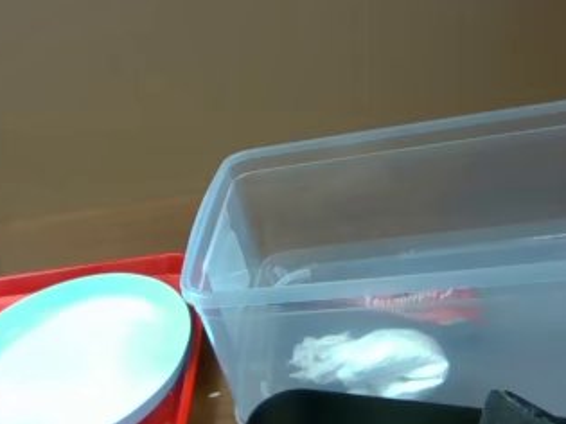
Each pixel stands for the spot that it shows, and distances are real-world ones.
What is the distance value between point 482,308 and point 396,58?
0.36m

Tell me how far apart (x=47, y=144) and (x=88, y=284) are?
0.23 meters

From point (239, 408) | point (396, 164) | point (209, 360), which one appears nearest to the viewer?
point (239, 408)

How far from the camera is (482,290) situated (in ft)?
0.85

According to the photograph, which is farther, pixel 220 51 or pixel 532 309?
pixel 220 51

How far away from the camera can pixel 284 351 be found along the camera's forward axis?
29.1cm

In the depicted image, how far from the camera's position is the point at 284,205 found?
1.444ft

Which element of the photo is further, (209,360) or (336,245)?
(336,245)

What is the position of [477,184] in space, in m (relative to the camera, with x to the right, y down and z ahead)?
(0.133, -0.020, 0.429)

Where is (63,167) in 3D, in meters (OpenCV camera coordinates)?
(-0.251, -0.050, 0.638)

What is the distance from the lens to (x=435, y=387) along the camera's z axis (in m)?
0.30

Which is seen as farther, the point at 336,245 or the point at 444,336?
the point at 336,245

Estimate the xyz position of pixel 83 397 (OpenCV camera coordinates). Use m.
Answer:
(-0.131, 0.122, 0.368)

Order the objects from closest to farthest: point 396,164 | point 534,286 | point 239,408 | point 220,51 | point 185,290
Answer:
point 534,286 < point 185,290 < point 239,408 < point 396,164 < point 220,51

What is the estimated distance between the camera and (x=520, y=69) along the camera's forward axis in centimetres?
57.3

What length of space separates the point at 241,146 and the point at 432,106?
0.19 metres

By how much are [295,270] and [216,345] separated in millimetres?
165

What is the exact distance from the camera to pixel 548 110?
15.81 inches

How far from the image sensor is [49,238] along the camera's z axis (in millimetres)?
606

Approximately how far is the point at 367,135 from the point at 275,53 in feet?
0.64

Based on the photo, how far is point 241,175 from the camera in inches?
16.37

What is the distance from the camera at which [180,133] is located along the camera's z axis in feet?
2.01

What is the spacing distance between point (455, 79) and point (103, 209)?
39.4 centimetres
